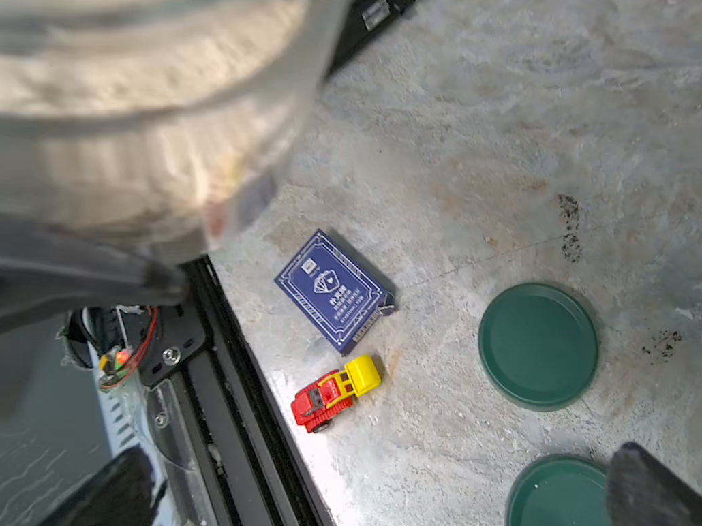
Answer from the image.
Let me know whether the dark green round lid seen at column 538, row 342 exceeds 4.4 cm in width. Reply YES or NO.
YES.
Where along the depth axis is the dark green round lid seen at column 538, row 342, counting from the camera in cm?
33.1
